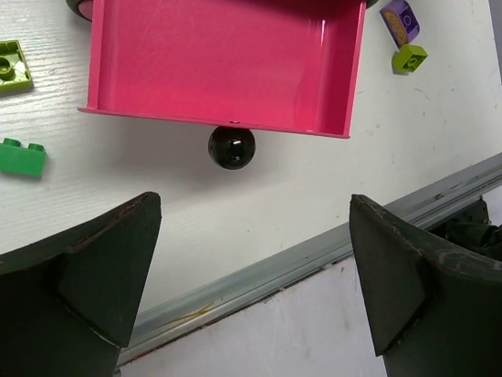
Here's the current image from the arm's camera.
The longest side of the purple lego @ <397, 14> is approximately 6 cm.
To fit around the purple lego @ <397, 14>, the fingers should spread 4 cm.
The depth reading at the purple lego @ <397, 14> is 48 cm.
